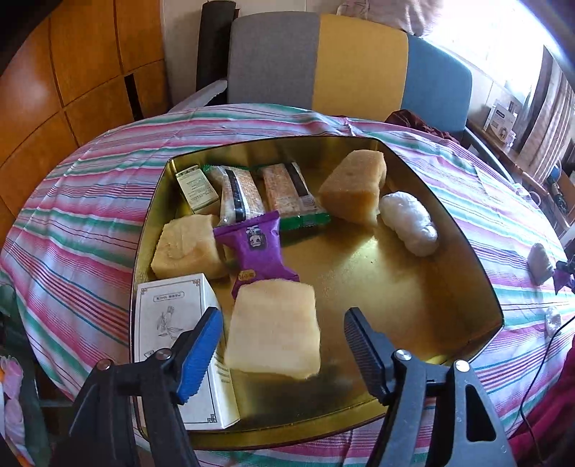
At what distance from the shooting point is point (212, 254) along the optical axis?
0.545 feet

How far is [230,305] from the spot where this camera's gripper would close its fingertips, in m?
0.06

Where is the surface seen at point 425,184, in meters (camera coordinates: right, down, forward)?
(0.155, -0.072, 0.196)

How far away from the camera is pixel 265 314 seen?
131 mm

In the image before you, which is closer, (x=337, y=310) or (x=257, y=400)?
(x=257, y=400)

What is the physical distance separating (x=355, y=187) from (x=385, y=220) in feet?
0.18

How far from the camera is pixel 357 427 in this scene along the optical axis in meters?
0.08

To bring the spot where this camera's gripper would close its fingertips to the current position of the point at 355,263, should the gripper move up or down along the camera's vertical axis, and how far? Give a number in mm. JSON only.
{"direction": "up", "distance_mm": 24}

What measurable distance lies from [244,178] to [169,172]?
8.8 centimetres

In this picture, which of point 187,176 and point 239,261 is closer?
point 239,261

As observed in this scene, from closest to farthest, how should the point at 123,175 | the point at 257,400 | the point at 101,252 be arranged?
1. the point at 257,400
2. the point at 101,252
3. the point at 123,175

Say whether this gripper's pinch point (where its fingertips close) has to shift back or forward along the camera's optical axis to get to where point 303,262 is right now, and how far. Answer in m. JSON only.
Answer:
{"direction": "forward", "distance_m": 0.074}

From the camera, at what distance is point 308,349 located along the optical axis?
118 mm

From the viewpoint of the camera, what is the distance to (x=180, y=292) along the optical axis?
127 mm

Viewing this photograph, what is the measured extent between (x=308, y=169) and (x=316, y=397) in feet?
0.85

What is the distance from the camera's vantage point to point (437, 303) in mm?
177

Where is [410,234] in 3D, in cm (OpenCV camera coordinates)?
(12.0, -1.6, 18.2)

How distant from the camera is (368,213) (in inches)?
7.55

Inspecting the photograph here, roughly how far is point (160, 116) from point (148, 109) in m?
0.69

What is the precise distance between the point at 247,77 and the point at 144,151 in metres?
0.68

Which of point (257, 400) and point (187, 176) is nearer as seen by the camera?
point (257, 400)

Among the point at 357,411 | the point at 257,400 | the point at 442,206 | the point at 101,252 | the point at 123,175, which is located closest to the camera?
the point at 357,411

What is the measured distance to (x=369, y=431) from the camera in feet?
0.38

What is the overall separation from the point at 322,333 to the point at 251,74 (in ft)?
3.25

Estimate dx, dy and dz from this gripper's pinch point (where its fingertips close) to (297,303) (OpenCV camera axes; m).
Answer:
(0.009, -0.002, 0.004)

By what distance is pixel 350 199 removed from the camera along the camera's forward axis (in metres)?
0.19

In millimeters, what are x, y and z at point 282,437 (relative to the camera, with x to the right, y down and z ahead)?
(0, 104, 92)
